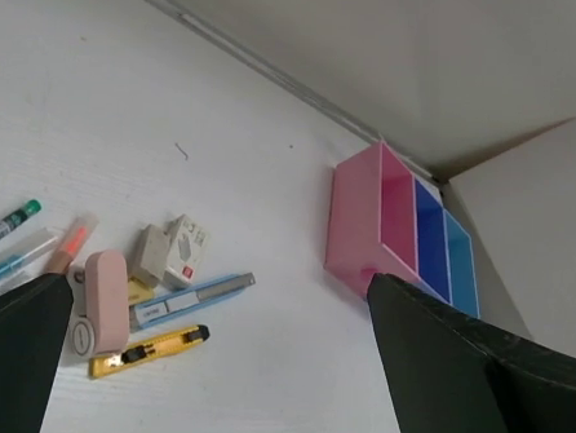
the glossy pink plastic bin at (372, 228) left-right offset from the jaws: 15.0 cm right
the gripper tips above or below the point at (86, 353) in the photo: above
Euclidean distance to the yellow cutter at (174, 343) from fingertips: 24.0 cm
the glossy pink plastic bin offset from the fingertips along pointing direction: 25.6 cm
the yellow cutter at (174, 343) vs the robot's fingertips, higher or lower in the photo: lower
